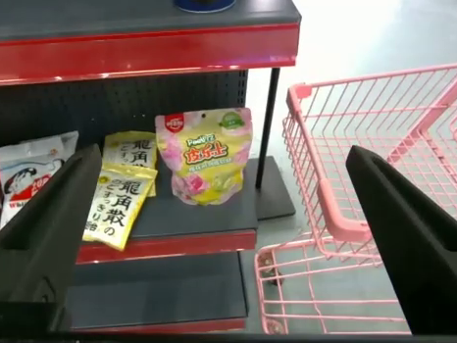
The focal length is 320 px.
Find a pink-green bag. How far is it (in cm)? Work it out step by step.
Position in the image: (204, 158)
Edges: (164, 161), (248, 154)
Size in pixels = √((248 - 164)² + (161 - 154)²) = 84 px
Real size ≈ 15.8 cm
Distance from the camera = focal length · real size / size in pixels = 320 · 15.8 / 84 = 60.2 cm
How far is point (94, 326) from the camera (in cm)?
90.5
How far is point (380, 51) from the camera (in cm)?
192.2
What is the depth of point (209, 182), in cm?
62.9
